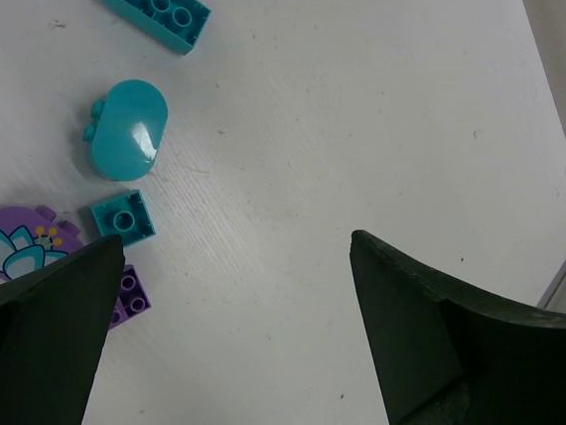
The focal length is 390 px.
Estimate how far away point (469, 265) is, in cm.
45.2
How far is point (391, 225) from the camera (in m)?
0.39
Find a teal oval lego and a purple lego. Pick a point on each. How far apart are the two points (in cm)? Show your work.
Teal oval lego: at (123, 136), depth ≈ 23.5 cm
Purple lego: at (17, 240), depth ≈ 21.0 cm
Difference in the image plane ≈ 7.7 cm
Depth difference = 23.5 − 21.0 = 2.5 cm
Total distance = √(difference in the image plane² + depth difference²) = √(7.7² + 2.5²) = 8.1 cm
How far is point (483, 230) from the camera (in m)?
0.46
